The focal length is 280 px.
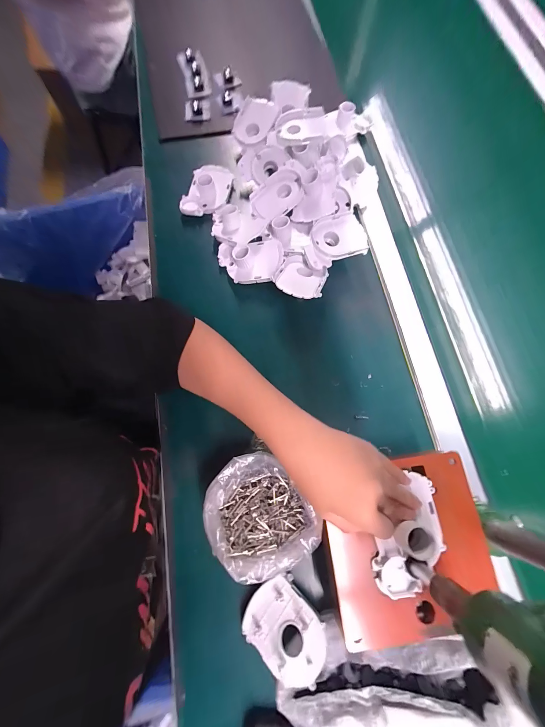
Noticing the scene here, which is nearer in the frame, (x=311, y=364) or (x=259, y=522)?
(x=259, y=522)

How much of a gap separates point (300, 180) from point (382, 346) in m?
0.278

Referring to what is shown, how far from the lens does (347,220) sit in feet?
1.341

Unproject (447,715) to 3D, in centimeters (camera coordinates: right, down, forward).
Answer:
(16.4, 33.1, 26.0)

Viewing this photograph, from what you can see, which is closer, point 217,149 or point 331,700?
point 331,700

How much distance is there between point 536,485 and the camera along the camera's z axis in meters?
0.574

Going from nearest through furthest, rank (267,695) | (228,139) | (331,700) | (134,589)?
(134,589) < (331,700) < (267,695) < (228,139)

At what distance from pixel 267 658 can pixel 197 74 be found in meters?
0.859

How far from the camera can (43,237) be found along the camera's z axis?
2.164 ft

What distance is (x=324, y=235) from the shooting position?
40.6cm

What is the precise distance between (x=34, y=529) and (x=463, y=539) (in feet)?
1.228

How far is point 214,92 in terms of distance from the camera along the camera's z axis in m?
0.511

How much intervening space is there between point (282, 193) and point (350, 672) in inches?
23.63

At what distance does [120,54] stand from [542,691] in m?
1.224

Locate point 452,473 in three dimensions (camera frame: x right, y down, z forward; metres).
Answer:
(0.188, 0.115, 0.288)

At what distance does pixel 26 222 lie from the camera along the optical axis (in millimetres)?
625

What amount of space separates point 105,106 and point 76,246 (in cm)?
51.3

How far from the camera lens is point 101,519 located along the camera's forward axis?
0.203 metres

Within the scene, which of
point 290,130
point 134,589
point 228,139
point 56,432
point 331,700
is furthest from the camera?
point 228,139

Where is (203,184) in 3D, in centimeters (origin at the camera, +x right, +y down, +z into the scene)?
(-10.9, -28.3, 43.6)

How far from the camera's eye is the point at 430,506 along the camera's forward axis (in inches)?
10.78

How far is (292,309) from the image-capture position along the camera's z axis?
40.4 centimetres
